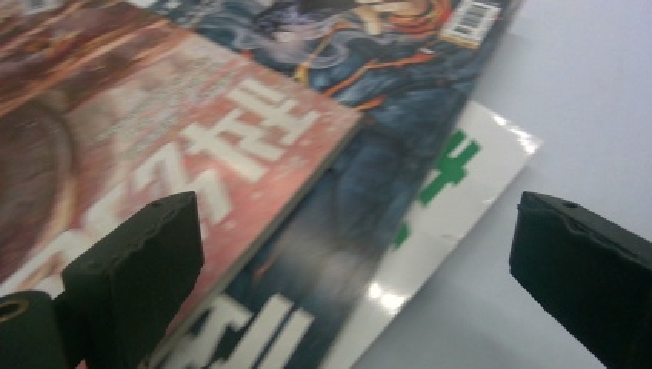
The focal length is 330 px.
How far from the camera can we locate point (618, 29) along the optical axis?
0.650ft

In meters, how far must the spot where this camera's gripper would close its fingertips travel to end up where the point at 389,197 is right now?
0.016

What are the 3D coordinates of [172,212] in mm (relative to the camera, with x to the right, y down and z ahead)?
(-34, 6, 75)

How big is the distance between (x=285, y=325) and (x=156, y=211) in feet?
0.164

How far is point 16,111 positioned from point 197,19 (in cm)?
9.5

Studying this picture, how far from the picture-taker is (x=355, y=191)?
0.398 ft

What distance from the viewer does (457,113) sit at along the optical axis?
138mm

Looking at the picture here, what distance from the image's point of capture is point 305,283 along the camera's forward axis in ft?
0.343

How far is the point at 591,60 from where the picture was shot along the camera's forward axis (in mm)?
186

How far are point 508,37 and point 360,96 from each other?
0.120m

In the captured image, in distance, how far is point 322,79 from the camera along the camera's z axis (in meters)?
0.153

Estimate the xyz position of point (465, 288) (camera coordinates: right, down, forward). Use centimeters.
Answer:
(5.4, 3.9, 12.7)

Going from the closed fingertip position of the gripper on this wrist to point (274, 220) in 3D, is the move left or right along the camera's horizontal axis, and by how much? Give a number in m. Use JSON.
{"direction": "left", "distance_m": 0.026}

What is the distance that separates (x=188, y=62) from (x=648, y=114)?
0.224m

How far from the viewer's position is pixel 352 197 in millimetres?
120

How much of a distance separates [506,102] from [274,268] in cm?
14.7

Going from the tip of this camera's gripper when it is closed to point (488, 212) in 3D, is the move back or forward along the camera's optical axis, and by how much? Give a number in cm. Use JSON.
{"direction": "forward", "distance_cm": 3.0}

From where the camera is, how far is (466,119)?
147 millimetres

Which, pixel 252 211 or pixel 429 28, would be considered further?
pixel 429 28

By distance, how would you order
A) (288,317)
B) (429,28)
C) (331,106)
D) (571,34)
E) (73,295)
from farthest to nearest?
(571,34)
(429,28)
(331,106)
(288,317)
(73,295)

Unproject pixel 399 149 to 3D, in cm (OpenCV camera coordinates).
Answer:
(2.9, -1.4, 13.0)

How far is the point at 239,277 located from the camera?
0.350ft

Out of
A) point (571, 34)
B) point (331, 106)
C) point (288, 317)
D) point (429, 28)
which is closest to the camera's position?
point (288, 317)

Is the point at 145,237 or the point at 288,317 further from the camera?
the point at 288,317

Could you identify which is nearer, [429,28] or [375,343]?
[375,343]

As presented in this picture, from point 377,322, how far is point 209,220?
0.207ft

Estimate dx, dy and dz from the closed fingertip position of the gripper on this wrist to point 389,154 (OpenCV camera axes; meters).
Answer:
(0.016, -0.020, 0.017)
